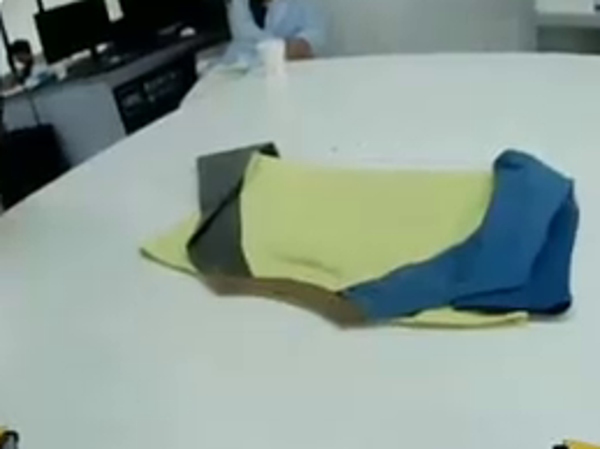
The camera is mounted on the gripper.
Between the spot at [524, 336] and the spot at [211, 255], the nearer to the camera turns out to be the spot at [524, 336].
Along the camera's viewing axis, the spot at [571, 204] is 40.5 cm out.
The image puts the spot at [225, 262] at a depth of 44.2 cm.
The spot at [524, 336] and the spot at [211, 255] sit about 28.4 cm from each other.
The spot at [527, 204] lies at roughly 38.5 cm from the camera.
